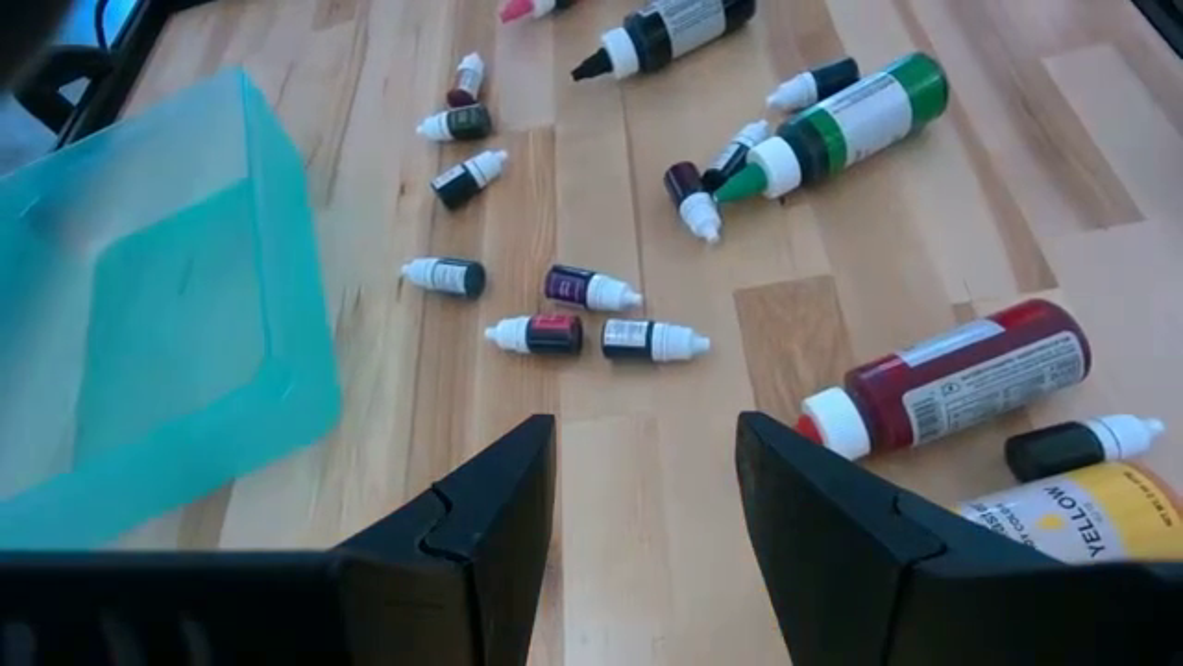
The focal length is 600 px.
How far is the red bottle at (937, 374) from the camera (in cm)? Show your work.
True span ≈ 3.5 cm
Endpoints: (924, 340), (960, 430)
Span in pixels = √((960 − 924)² + (430 − 340)²) = 97 px
Depth = focal length × true span / span in pixels = 600 × 3.5 / 97 = 21.6 cm
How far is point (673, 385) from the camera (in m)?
0.273
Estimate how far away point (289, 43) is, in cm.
50.9
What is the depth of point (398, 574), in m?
0.042
